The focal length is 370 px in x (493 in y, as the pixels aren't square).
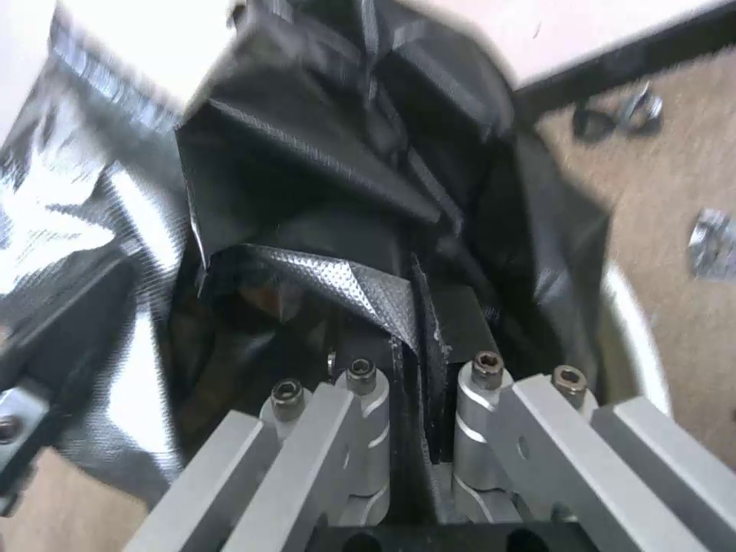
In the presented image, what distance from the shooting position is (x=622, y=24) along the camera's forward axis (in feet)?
1.483

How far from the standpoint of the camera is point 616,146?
0.495 metres

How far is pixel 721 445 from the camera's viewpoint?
0.361 m

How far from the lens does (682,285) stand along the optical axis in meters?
0.414

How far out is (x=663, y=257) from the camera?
0.431 m

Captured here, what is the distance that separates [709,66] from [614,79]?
10.3 centimetres

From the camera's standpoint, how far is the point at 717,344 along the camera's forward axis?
1.261 ft

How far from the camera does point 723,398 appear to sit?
37.1 centimetres

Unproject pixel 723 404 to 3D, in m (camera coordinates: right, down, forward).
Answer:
(0.360, 0.100, 0.370)

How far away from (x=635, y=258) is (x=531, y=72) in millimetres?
232

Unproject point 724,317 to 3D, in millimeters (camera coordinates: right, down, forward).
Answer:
(380, 35, 388)

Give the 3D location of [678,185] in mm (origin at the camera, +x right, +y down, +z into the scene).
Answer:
(378, -82, 445)

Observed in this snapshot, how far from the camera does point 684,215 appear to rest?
43.3 cm

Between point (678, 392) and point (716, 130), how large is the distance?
0.249 meters

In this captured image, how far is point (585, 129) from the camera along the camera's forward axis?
52.3cm

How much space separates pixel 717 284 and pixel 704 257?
0.085ft

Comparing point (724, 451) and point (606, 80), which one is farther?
point (606, 80)

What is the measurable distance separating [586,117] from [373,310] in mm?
550

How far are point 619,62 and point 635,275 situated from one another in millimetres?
221

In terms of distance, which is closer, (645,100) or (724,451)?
(724,451)
